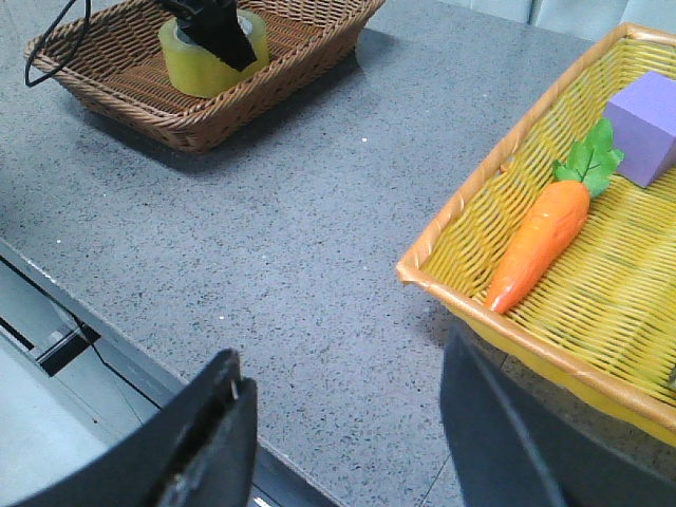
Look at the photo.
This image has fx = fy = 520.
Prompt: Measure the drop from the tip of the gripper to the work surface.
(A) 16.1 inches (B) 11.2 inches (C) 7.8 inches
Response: (C) 7.8 inches

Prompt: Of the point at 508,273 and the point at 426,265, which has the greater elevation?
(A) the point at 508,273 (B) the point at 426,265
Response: (B) the point at 426,265

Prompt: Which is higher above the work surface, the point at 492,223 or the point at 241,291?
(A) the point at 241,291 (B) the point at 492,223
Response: (B) the point at 492,223

